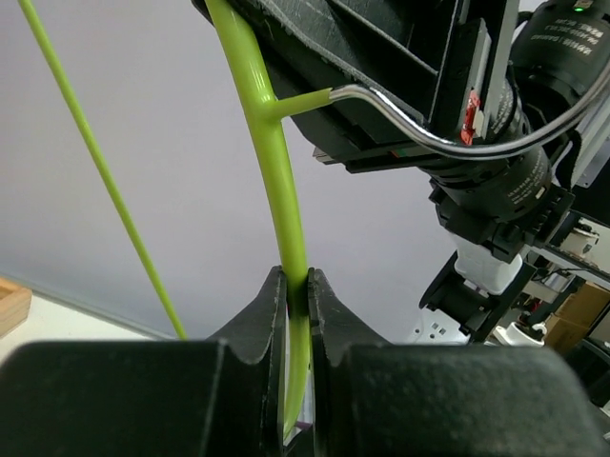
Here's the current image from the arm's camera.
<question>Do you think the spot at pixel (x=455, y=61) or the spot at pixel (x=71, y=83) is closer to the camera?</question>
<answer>The spot at pixel (x=455, y=61)</answer>
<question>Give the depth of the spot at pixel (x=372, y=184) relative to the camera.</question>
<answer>617 mm</answer>
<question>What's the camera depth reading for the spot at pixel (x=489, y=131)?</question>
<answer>168 mm</answer>
